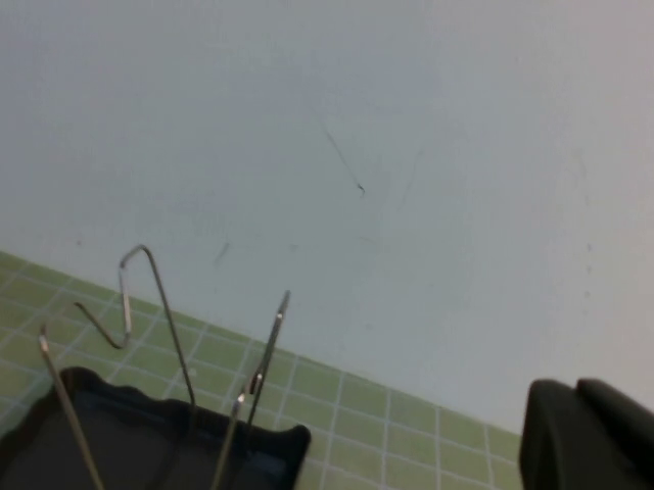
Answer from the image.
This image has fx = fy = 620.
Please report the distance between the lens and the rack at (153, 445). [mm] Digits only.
480

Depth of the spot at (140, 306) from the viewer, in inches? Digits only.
24.9

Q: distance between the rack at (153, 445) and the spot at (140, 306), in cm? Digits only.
18.9

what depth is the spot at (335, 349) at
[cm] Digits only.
63.1

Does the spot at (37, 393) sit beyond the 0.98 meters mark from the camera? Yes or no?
no

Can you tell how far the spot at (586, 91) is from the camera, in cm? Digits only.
48.3

